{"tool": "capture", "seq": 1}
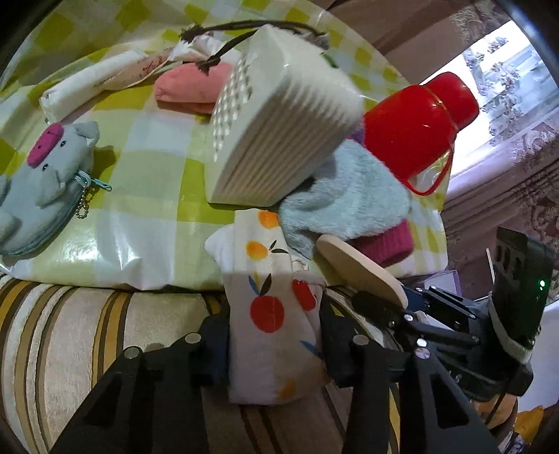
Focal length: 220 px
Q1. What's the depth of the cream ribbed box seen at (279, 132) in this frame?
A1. 4.1 in

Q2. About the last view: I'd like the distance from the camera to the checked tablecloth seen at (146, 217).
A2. 5.0 in

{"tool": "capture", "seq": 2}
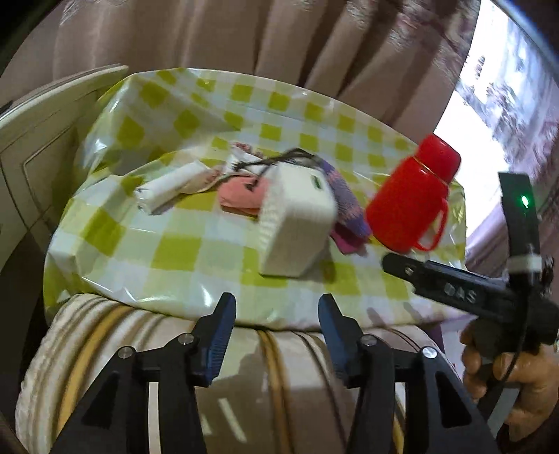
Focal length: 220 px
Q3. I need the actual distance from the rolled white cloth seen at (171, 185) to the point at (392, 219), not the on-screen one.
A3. 14.7 in

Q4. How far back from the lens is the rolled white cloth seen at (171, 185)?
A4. 11.4 in

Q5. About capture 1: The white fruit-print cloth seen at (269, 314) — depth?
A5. 3.8 in

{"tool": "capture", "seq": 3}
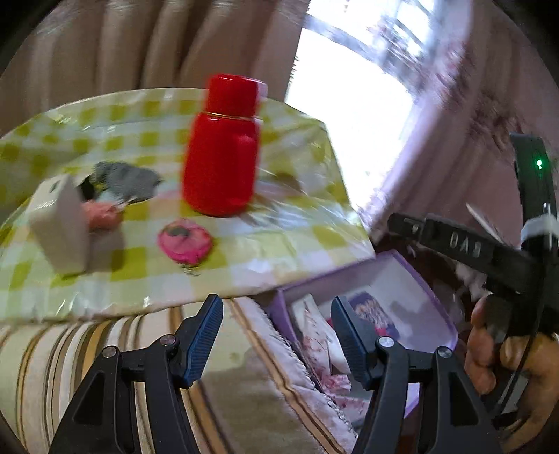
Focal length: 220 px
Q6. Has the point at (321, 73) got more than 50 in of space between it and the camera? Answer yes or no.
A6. no

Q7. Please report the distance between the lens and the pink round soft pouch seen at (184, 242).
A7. 10.7 in

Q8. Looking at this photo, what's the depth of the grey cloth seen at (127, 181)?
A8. 12.7 in

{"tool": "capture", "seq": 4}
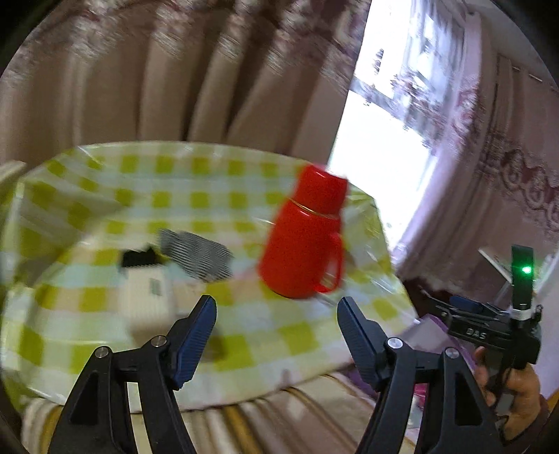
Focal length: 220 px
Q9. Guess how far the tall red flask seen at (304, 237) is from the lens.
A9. 12.8 in

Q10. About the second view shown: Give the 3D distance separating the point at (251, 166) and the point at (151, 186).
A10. 6.1 in

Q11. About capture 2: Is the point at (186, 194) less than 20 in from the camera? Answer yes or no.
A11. yes

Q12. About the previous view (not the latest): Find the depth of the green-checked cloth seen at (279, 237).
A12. 14.0 in

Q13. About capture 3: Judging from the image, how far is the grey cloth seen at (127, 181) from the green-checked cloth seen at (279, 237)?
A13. 11.9 in

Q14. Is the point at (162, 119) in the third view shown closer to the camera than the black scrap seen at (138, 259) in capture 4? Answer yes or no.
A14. no

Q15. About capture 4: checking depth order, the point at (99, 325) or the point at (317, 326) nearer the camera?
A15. the point at (99, 325)

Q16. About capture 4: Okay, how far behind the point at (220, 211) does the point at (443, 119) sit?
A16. 11.0 in

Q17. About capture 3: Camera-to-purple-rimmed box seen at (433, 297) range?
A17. 13.4 in

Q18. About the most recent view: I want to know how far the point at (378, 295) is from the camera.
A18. 17.4 in

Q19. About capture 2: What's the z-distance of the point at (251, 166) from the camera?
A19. 9.6 in

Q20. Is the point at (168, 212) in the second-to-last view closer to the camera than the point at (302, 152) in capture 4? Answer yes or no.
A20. yes

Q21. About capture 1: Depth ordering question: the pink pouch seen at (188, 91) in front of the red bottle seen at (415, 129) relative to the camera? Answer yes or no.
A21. yes

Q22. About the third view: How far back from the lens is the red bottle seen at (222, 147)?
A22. 10.9 in

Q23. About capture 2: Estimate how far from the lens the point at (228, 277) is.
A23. 9.6 in

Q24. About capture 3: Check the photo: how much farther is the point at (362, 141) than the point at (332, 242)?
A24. 26.4 in

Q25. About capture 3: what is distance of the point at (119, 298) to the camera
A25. 8.1 in

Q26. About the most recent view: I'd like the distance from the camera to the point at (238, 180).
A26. 25.1 in

